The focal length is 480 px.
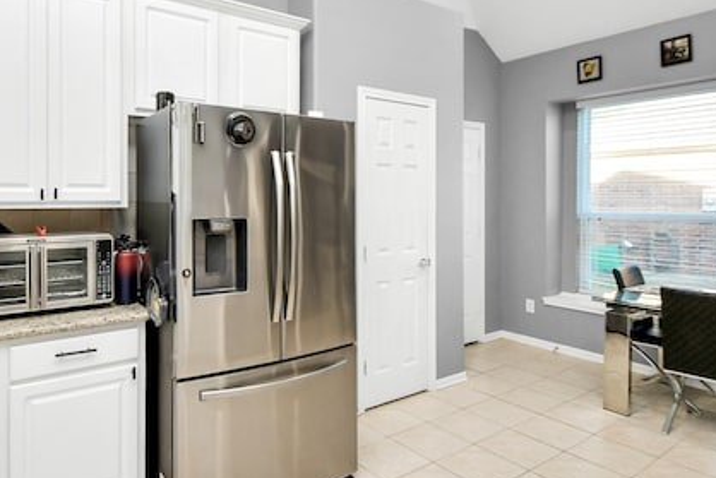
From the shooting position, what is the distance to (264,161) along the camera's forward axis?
2.14 m

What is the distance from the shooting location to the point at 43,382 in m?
1.93

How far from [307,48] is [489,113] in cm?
263

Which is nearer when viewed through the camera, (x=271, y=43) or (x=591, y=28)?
(x=271, y=43)

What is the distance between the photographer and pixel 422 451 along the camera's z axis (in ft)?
9.82

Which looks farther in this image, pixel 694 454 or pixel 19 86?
pixel 694 454

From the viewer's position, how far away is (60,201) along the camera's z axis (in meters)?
2.13

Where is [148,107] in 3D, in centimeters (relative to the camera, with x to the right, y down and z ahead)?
(-108, -68, 234)

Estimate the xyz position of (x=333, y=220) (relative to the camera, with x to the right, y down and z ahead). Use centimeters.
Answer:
(-13, -10, 241)

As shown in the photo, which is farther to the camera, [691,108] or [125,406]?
[691,108]

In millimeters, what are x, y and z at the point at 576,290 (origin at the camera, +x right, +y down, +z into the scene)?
(2104, 473, 5014)

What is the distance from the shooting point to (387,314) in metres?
3.57

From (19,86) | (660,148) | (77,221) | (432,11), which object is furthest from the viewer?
(660,148)

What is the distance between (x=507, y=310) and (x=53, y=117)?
14.9 feet

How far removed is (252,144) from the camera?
2.10 m

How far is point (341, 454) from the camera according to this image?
2.55 meters

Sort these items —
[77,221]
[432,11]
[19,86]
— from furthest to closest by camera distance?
[432,11], [77,221], [19,86]

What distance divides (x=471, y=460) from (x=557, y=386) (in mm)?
1455

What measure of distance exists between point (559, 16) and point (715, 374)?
119 inches

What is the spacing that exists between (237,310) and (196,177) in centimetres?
62

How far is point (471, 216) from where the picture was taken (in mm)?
5051

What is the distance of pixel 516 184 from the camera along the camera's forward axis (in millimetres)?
5077

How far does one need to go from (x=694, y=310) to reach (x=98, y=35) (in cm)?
368
